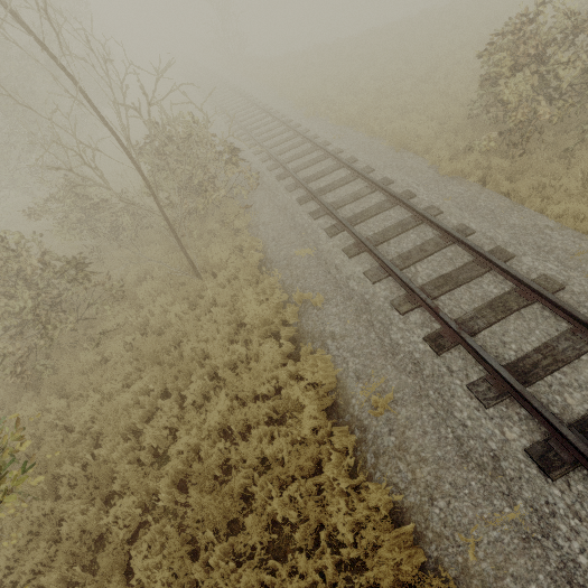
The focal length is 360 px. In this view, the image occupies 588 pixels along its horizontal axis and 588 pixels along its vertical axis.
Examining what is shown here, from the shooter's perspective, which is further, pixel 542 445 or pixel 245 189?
pixel 245 189

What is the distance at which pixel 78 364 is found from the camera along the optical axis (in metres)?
8.56

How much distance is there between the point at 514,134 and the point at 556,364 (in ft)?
24.8

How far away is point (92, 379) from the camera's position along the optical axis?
25.8 ft

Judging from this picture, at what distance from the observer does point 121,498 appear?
233 inches

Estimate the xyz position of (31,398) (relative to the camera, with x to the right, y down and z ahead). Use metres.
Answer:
(-6.17, 2.43, 8.62)

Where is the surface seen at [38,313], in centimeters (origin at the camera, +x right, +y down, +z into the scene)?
(-587, 42, 832)

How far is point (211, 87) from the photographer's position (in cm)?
2605

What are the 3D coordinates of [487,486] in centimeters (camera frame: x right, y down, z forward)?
(243, 240, 462)

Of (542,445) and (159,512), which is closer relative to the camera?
(542,445)

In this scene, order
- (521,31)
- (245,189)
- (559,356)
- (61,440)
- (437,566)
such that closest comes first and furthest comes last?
(437,566) → (559,356) → (61,440) → (521,31) → (245,189)

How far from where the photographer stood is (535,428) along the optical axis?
15.6 ft

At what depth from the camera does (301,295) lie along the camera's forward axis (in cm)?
782

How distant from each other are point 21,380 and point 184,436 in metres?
4.49

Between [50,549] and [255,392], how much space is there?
3905 millimetres

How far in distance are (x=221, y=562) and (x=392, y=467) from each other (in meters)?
2.71

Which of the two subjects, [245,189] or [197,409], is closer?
[197,409]

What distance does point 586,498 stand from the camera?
4144mm

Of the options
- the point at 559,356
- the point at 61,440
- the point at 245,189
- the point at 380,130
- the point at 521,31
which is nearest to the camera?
the point at 559,356

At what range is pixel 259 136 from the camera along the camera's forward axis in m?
15.7

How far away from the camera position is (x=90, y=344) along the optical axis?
9.35 m

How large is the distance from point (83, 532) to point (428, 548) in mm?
5605

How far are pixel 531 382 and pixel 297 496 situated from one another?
376cm
